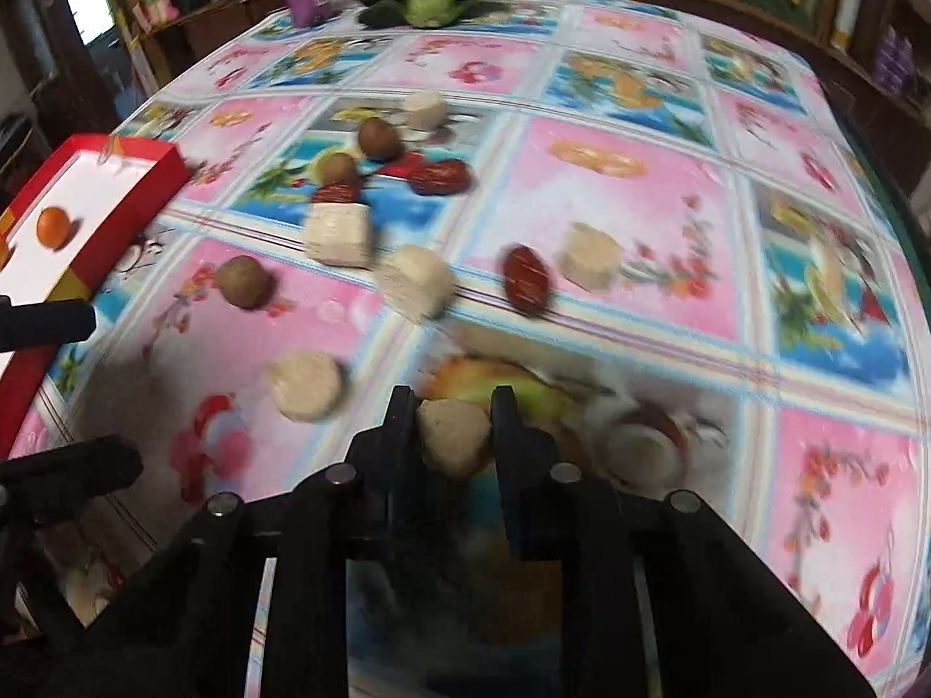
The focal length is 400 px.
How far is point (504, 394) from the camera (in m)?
0.11
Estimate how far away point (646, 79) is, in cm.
26.0
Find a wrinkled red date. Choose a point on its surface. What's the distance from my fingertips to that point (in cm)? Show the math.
Where the fingertips would meet: pixel (455, 404), depth ≈ 12.9 cm
Wrinkled red date: pixel (448, 177), depth ≈ 17.8 cm
Ahead = object depth - fingertip depth = 17.8 - 12.9 = 4.9 cm
Right of the fingertips ≈ -0.3 cm
Down from the fingertips ≈ -9.1 cm
Total distance = √(ahead² + right² + down²) = √(4.9² + (-0.3)² + (-9.1)²) = 10.3 cm
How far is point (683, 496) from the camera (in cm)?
6.6
